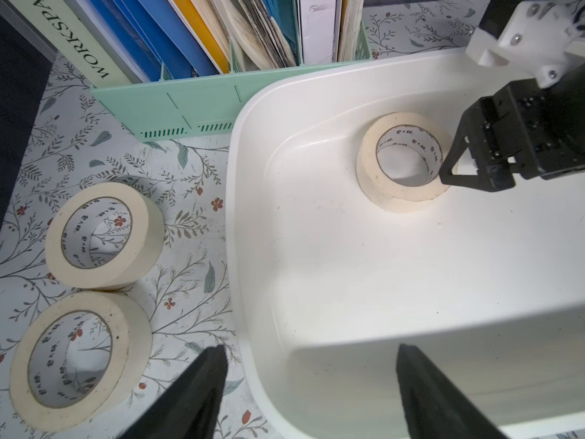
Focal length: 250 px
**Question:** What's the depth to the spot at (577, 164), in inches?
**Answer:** 6.4 inches.

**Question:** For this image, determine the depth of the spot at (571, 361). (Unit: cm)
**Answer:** 22.2 centimeters.

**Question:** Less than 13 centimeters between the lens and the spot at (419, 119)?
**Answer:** No.

